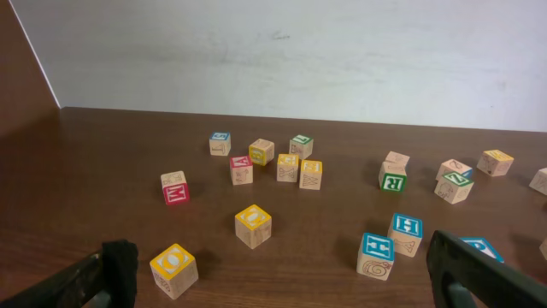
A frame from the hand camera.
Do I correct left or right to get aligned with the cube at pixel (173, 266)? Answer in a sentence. Aligning the TCP with the cube at pixel (173, 266) requires a shift to the left.
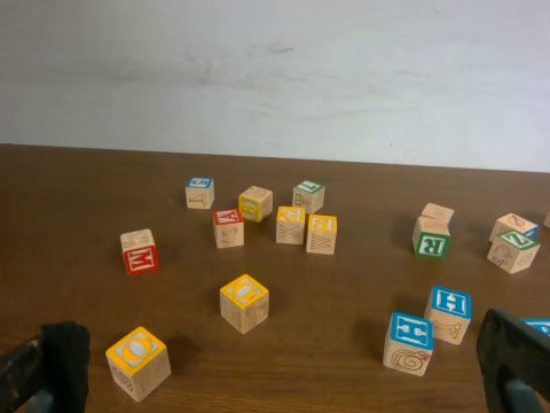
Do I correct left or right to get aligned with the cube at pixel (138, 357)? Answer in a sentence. Aligning the TCP with the cube at pixel (138, 357) requires a shift to the left.
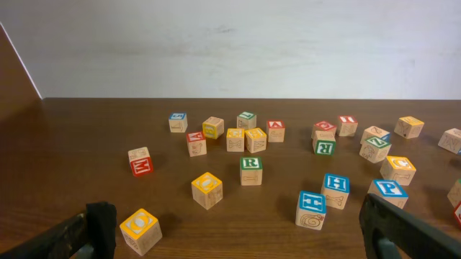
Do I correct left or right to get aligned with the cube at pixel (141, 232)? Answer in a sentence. Aligning the TCP with the cube at pixel (141, 232) requires a shift to the left.
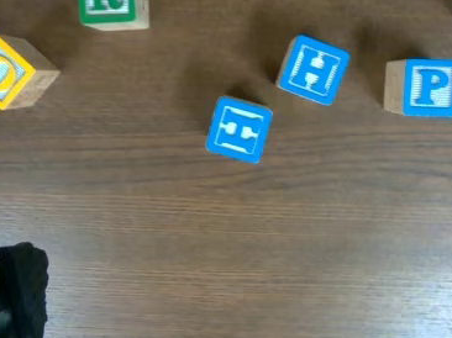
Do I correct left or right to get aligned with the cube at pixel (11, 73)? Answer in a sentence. Aligning the TCP with the cube at pixel (11, 73) requires a shift to the left.
